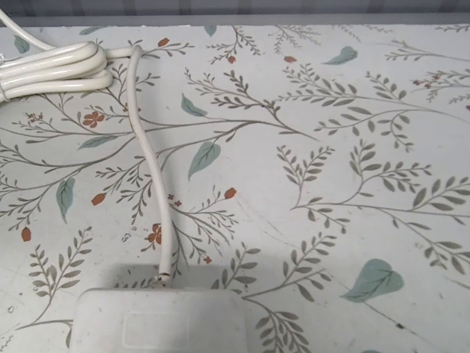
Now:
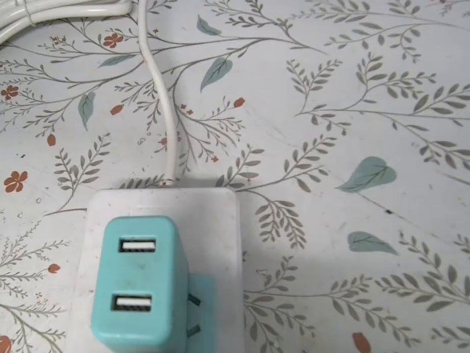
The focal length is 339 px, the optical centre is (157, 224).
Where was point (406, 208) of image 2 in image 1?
[418, 321]
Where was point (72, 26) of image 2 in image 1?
[49, 102]
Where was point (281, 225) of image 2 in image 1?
[285, 342]
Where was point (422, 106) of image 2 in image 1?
[421, 201]
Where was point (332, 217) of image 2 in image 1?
[340, 332]
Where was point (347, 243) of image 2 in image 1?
out of view
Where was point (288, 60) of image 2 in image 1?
[279, 146]
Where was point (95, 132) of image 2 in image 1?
[75, 225]
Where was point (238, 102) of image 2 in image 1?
[229, 193]
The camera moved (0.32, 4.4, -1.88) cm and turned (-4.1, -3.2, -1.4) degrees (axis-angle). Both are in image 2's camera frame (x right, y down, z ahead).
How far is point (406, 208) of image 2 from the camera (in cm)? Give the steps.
In image 1: (418, 321)
Lens distortion: small, but non-square pixels can throw off triangulation
Depth by eye ≈ 17.9 cm
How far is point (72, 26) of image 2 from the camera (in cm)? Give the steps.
In image 1: (49, 102)
Lens distortion: small, but non-square pixels can throw off triangulation
Depth by eye ≈ 28.6 cm
